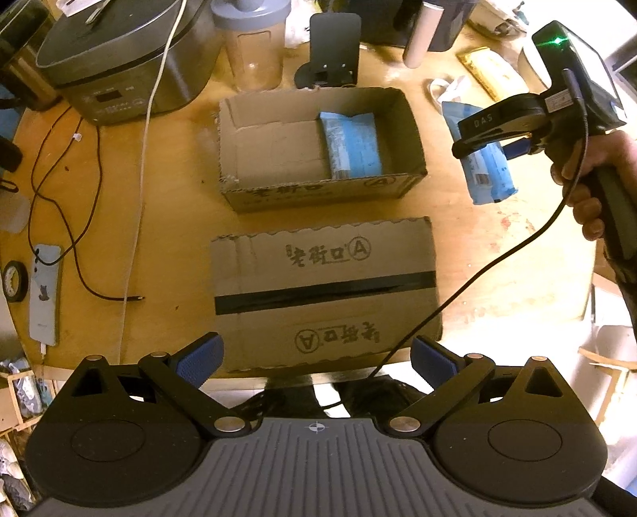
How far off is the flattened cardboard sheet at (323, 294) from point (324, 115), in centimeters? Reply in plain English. Looks like 24.7 centimetres.
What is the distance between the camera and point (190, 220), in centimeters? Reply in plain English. 35.6 centimetres from the camera.
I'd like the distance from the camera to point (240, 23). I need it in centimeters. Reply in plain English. Looks like 22.8 centimetres.
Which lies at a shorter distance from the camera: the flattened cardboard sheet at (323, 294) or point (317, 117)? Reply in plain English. Should be the flattened cardboard sheet at (323, 294).
